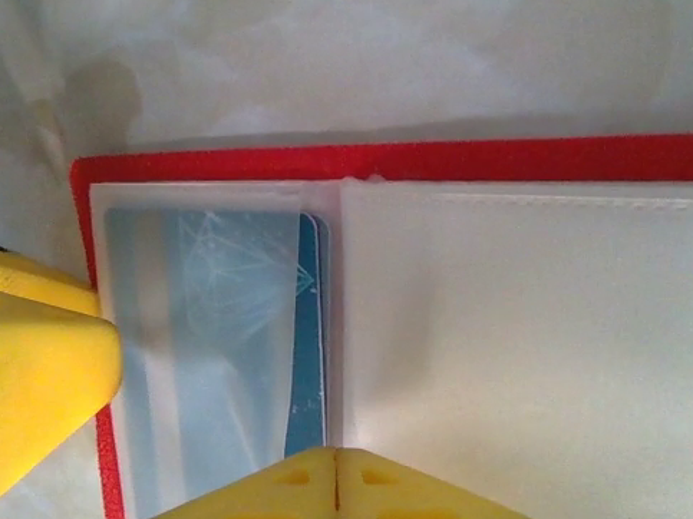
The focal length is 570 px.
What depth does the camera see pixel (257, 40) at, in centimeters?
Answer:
~10 centimeters
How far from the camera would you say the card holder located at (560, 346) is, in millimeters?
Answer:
~83 millimeters
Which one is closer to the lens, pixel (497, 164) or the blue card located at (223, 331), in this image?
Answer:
pixel (497, 164)
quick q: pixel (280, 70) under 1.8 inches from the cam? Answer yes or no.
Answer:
no
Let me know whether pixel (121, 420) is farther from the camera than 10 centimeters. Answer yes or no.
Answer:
yes
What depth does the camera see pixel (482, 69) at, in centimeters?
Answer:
~8 centimeters
